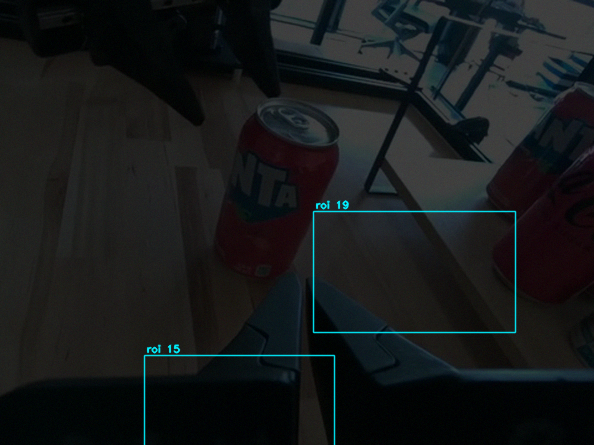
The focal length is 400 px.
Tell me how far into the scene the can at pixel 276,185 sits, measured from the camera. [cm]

24.8

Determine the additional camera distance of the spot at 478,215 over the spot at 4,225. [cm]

12.0

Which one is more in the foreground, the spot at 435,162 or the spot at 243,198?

spot at 243,198

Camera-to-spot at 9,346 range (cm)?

21.5

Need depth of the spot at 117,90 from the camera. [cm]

44.1

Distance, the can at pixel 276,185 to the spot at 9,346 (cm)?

17.9

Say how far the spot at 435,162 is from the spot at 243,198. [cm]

26.3

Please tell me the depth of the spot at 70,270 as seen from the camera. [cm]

26.2

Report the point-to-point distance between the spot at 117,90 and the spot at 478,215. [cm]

40.4

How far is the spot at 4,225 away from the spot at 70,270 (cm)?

6.2

